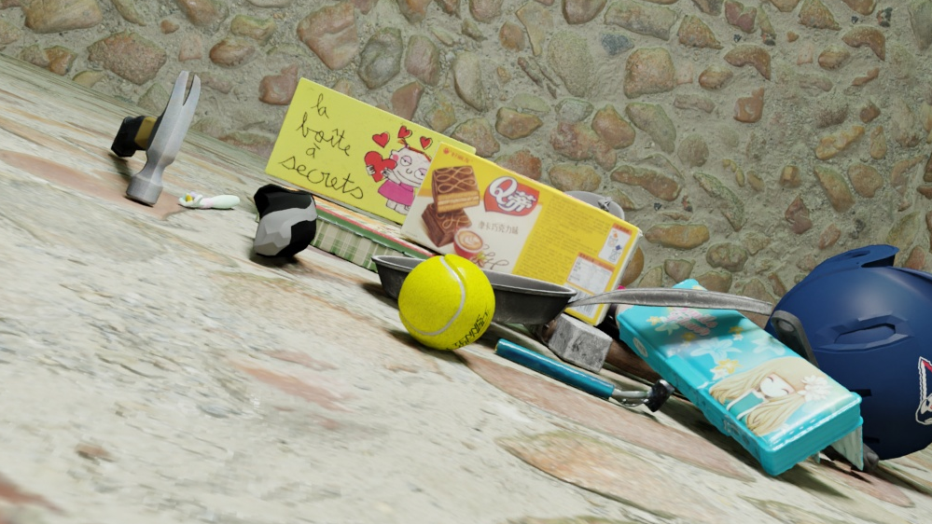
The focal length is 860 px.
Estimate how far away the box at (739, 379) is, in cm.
75.8
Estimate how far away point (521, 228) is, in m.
0.868
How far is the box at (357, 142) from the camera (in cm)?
101.8
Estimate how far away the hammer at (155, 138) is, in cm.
84.6
